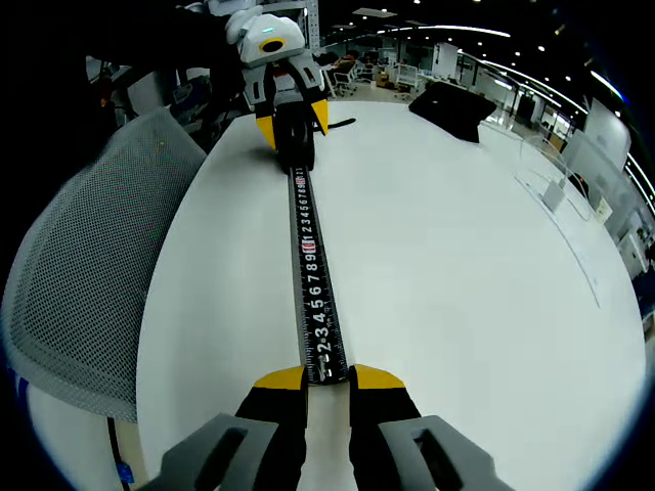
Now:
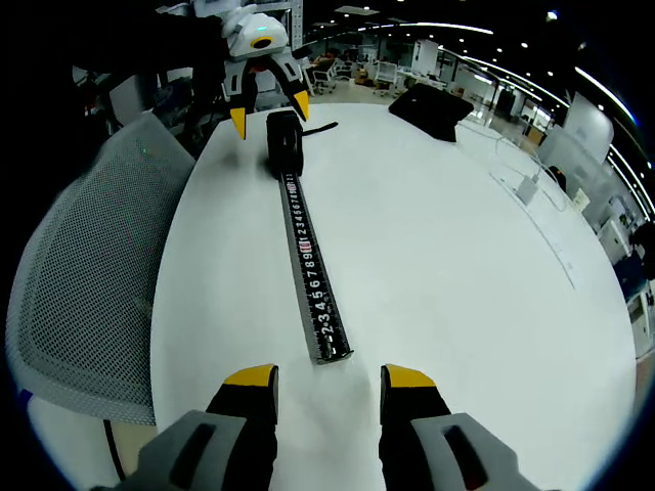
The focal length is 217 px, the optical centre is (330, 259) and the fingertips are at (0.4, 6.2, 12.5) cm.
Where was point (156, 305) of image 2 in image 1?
[149, 298]
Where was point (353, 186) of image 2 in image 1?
[369, 186]
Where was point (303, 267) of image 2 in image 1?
[303, 270]
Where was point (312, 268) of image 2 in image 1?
[314, 272]
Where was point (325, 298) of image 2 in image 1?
[326, 308]
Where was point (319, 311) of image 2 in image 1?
[317, 324]
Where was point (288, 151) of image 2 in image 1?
[297, 144]
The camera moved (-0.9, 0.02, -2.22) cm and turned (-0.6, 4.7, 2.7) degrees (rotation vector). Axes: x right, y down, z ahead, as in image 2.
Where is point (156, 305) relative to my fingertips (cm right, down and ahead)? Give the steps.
Match in image 1: (149, 298)
Lens distortion: too large to triangulate
Estimated depth ≈ 16.1 cm
Right of the camera ≈ -17.3 cm
Down from the camera ≈ 4.5 cm
Offset = (right, down, depth) − fingertips = (-17.3, 4.5, 16.1) − (0.4, 6.2, 12.5) = (-17.7, -1.7, 3.6) cm
Between the fingers? no
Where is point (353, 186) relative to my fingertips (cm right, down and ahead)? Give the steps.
Match in image 1: (369, 186)
Lens distortion: small
Corrected for the turn = (369, 186) rotated by (0.6, -4.7, -2.7) degrees = (347, 183)
Parallax in x = 347 − 353 = -6 px, too small to triangulate
Estimated depth ≈ 25.6 cm
Right of the camera ≈ 2.9 cm
Down from the camera ≈ -9.0 cm
Offset = (right, down, depth) − fingertips = (2.9, -9.0, 25.6) − (0.4, 6.2, 12.5) = (2.5, -15.2, 13.1) cm
Between the fingers? no
